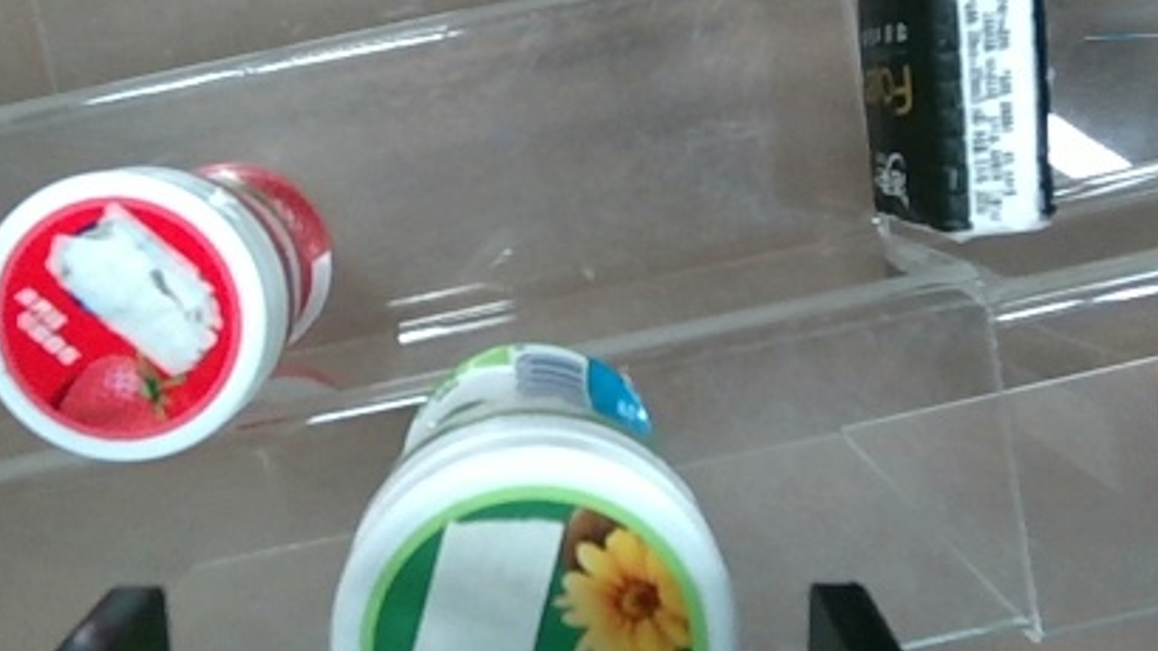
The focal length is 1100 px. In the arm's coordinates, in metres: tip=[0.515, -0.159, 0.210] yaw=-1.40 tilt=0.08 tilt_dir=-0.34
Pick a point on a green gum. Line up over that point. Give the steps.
Green gum: pixel (536, 624)
Spot straight below the gripper: (494, 597)
Offset right in the image ≈ 0.005 m
Offset up in the image ≈ 0.002 m
Image right, in the arm's axes = (cos(yaw), sin(yaw)) = (cos(-1.40), sin(-1.40)) = (0.170, -0.985)
Image up, in the arm's axes = (-sin(yaw), cos(yaw)) = (0.985, 0.170)
Move = offset right × image right + offset up × image up = 0.005 × (0.170, -0.985) + 0.002 × (0.985, 0.170) = (0.003, -0.005) m
New position = tip + move = (0.515, -0.159) + (0.003, -0.005) = (0.518, -0.164) m
Distance to move = √(0.003² + (-0.005)²) = 0.006 m
Already lined up (within 0.02 m)? 0.006 < 0.02, so yes
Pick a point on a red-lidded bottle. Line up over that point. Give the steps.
Red-lidded bottle: pixel (140, 301)
Spot straight below the gripper: (494, 597)
Offset right in the image ≈ -0.066 m
Offset up in the image ≈ 0.038 m
Image right, in the arm's axes = (cos(yaw), sin(yaw)) = (cos(-1.40), sin(-1.40)) = (0.170, -0.985)
Image up, in the arm's axes = (-sin(yaw), cos(yaw)) = (0.985, 0.170)
Move = offset right × image right + offset up × image up = -0.066 × (0.170, -0.985) + 0.038 × (0.985, 0.170) = (0.026, 0.071) m
New position = tip + move = (0.515, -0.159) + (0.026, 0.071) = (0.541, -0.088) m
Distance to move = √(0.026² + 0.071²) = 0.076 m
Already lined up (within 0.02 m)? 0.076 ≥ 0.02, so no
